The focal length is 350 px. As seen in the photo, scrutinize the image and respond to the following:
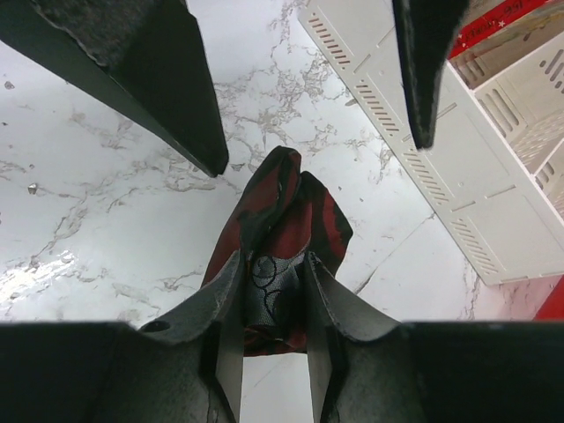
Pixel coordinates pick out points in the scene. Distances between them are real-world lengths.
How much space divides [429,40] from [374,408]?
0.072 m

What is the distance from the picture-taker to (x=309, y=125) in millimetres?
305

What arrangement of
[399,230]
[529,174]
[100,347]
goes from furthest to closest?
[399,230]
[529,174]
[100,347]

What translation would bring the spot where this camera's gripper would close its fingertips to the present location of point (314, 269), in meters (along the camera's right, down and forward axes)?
(0.014, -0.001, -0.030)

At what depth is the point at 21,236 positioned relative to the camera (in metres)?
0.190

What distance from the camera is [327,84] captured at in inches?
13.07

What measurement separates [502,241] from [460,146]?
0.305 feet

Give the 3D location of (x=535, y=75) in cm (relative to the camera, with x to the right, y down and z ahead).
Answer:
(32.0, -17.2, 42.9)

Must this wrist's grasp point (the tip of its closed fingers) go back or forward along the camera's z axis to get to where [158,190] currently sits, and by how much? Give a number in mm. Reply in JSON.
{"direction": "forward", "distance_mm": 81}

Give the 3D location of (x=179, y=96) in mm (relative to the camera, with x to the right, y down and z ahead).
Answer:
(-34, -39, 115)

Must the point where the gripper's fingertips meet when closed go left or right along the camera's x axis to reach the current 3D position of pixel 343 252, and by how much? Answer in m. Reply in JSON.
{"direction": "right", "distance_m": 0.031}

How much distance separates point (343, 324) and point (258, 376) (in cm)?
16.8

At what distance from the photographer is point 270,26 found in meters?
0.325

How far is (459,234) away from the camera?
328 millimetres

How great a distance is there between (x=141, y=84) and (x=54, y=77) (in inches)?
6.80

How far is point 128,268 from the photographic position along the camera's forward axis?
0.207 metres

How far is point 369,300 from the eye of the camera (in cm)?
27.1

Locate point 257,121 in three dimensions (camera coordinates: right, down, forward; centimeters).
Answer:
(-1.8, -7.5, 28.3)

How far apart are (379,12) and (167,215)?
0.769ft

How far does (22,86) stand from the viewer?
215mm

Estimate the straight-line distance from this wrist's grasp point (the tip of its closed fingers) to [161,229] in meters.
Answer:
0.106

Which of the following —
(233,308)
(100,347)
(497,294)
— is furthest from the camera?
(497,294)

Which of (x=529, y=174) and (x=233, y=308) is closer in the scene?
(x=233, y=308)

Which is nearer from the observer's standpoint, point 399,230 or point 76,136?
point 76,136

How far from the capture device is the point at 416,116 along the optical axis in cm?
9.2

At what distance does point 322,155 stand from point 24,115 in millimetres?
214

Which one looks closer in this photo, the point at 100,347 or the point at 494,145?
the point at 100,347
